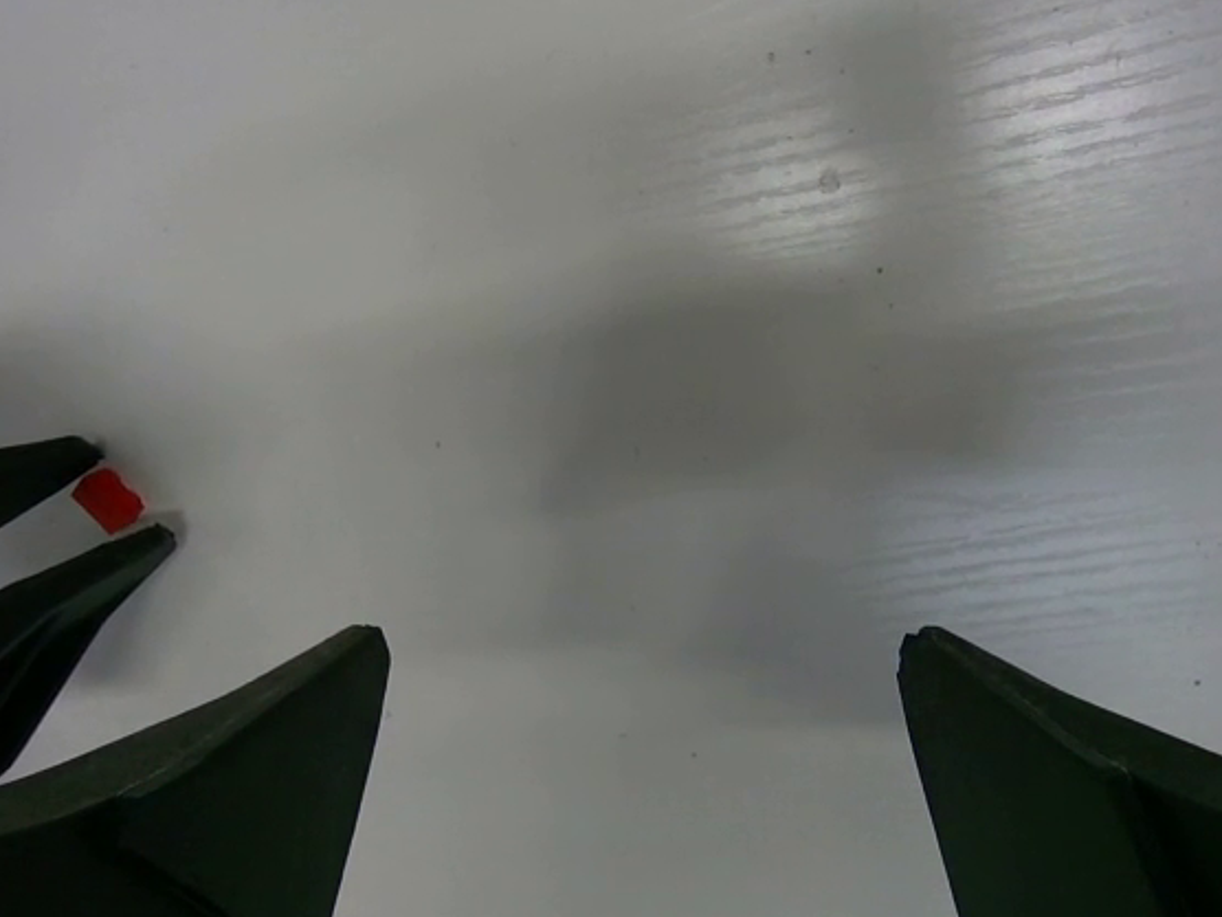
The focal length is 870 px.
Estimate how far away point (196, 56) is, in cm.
19.3
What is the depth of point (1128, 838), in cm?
7.9
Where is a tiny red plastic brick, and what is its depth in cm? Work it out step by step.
Position in the image: (102, 493)
Endpoints: (87, 476), (130, 523)
Span in the image = √((130 − 87)² + (523 − 476)²) = 64 px
Real span ≈ 1.8 cm
Depth = focal length × real span ÷ span in the image = 870 × 1.8 ÷ 64 = 24.5 cm
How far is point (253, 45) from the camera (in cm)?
18.9
